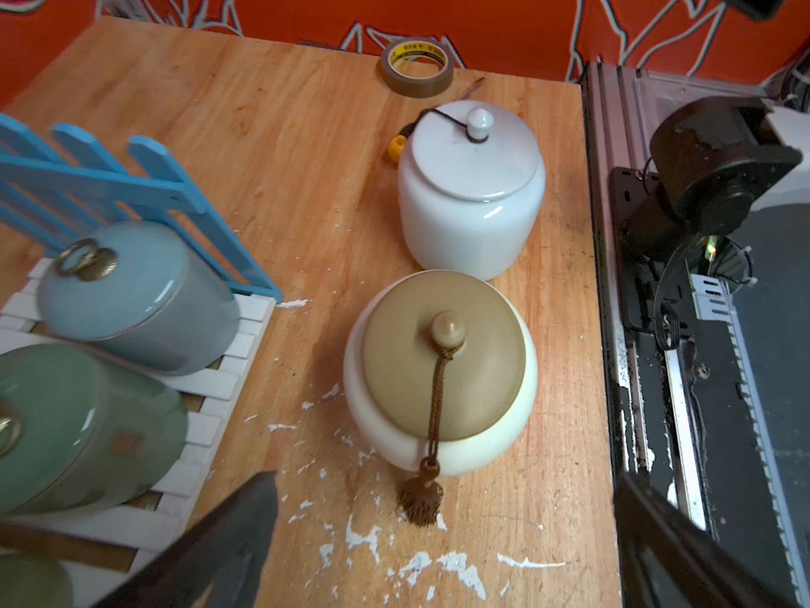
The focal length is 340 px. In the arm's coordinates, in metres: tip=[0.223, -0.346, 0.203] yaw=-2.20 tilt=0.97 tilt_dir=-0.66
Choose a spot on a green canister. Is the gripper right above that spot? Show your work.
Green canister: pixel (55, 426)
Where the gripper would land: (432, 490)
Offset right in the picture ≈ -0.185 m
Offset up in the picture ≈ 0.025 m
Picture right, in the arm's axes = (cos(yaw), sin(yaw)) = (cos(-2.20), sin(-2.20)) = (-0.589, -0.808)
Picture up, in the arm's axes = (-sin(yaw), cos(yaw)) = (0.808, -0.589)
Move = offset right × picture right + offset up × picture up = -0.185 × (-0.589, -0.808) + 0.025 × (0.808, -0.589) = (0.129, 0.135) m
New position = tip + move = (0.223, -0.346) + (0.129, 0.135) = (0.352, -0.211) m
Distance to move = √(0.129² + 0.135²) = 0.187 m
Lined up (within 0.02 m)? 0.187 ≥ 0.02, so no
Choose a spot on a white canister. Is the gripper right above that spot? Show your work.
White canister: pixel (470, 194)
Where the gripper would land: (432, 490)
Offset right in the picture ≈ 0.024 m
Offset up in the picture ≈ 0.176 m
Picture right, in the arm's axes = (cos(yaw), sin(yaw)) = (cos(-2.20), sin(-2.20)) = (-0.589, -0.808)
Picture up, in the arm's axes = (-sin(yaw), cos(yaw)) = (0.808, -0.589)
Move = offset right × picture right + offset up × picture up = 0.024 × (-0.589, -0.808) + 0.176 × (0.808, -0.589) = (0.128, -0.123) m
New position = tip + move = (0.223, -0.346) + (0.128, -0.123) = (0.351, -0.469) m
Distance to move = √(0.128² + (-0.123)²) = 0.178 m
Lined up (within 0.02 m)? 0.178 ≥ 0.02, so no
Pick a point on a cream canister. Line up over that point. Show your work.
Cream canister: pixel (439, 379)
Where the gripper would land: (432, 490)
Offset right in the picture ≈ 0.002 m
Offset up in the picture ≈ 0.050 m
Picture right, in the arm's axes = (cos(yaw), sin(yaw)) = (cos(-2.20), sin(-2.20)) = (-0.589, -0.808)
Picture up, in the arm's axes = (-sin(yaw), cos(yaw)) = (0.808, -0.589)
Move = offset right × picture right + offset up × picture up = 0.002 × (-0.589, -0.808) + 0.050 × (0.808, -0.589) = (0.039, -0.031) m
New position = tip + move = (0.223, -0.346) + (0.039, -0.031) = (0.262, -0.377) m
Distance to move = √(0.039² + (-0.031)²) = 0.050 m
Lined up already (within 0.02 m)? 0.050 ≥ 0.02, so no
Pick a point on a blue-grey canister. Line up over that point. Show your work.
Blue-grey canister: pixel (138, 300)
Where the gripper would land: (432, 490)
Offset right in the picture ≈ -0.174 m
Offset up in the picture ≈ 0.091 m
Picture right, in the arm's axes = (cos(yaw), sin(yaw)) = (cos(-2.20), sin(-2.20)) = (-0.589, -0.808)
Picture up, in the arm's axes = (-sin(yaw), cos(yaw)) = (0.808, -0.589)
Move = offset right × picture right + offset up × picture up = -0.174 × (-0.589, -0.808) + 0.091 × (0.808, -0.589) = (0.176, 0.087) m
New position = tip + move = (0.223, -0.346) + (0.176, 0.087) = (0.399, -0.259) m
Distance to move = √(0.176² + 0.087²) = 0.196 m
Lined up already (within 0.02 m)? 0.196 ≥ 0.02, so no
